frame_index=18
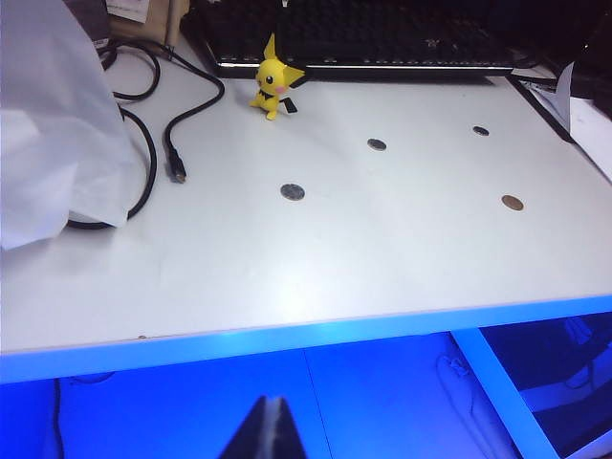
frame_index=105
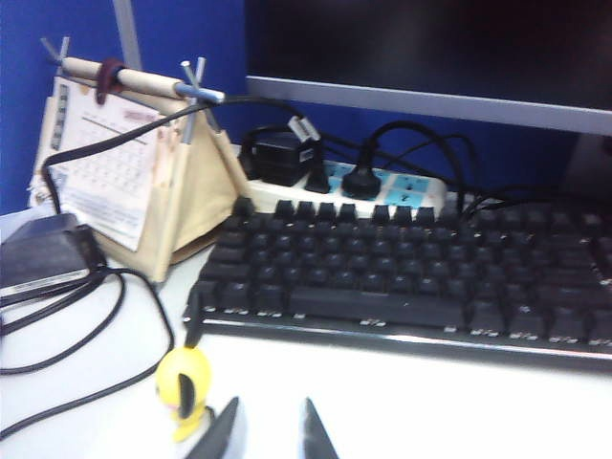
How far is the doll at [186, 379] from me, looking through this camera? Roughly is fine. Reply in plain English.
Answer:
Roughly 0.21 meters from the viewpoint.
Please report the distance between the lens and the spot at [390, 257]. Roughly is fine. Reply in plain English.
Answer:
Close to 0.33 meters.
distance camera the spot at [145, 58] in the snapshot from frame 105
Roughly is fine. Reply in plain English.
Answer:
I'd say 0.55 meters.
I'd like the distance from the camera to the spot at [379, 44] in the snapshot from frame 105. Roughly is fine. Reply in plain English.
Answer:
0.31 meters.
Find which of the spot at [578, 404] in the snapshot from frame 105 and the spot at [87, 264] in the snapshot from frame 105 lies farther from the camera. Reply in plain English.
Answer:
The spot at [87, 264] in the snapshot from frame 105 is farther.
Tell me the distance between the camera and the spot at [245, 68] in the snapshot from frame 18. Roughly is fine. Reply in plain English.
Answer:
Close to 0.45 meters.
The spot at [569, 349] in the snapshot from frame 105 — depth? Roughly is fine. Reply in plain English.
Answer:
It's about 0.27 meters away.
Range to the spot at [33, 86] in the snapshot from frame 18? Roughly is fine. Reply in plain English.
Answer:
Depth: 0.29 meters.
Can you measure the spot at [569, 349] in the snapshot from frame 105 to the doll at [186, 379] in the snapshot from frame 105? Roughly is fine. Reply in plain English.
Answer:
0.23 meters or so.
